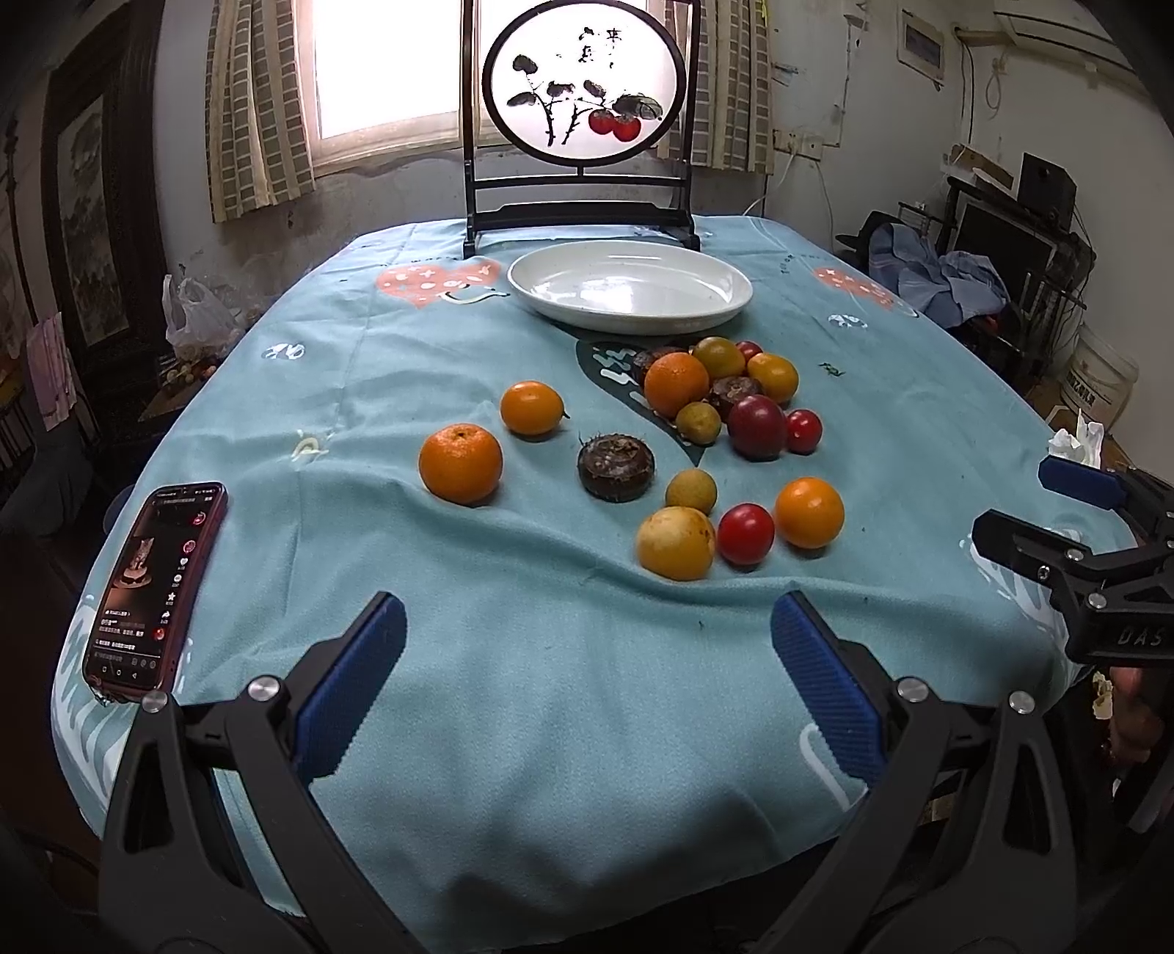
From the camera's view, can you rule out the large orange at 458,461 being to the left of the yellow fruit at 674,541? No.
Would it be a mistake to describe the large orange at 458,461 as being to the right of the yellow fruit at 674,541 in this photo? Yes.
